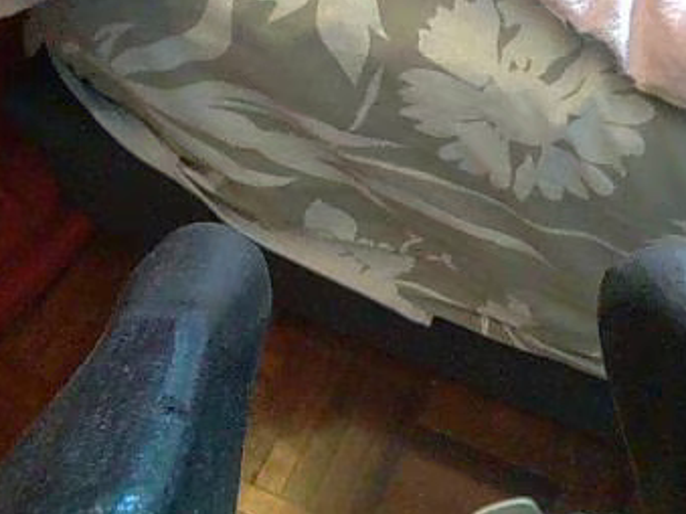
How much further from the lens than the surface at <201, 47> is the surface at <19, 336>? approx. 0.347m
Please tell me the depth of the surface at <13, 387> as seen from the camera. approx. 0.723m
Next, the distance between the surface at <19, 336> and the surface at <638, 280>. approx. 0.727m
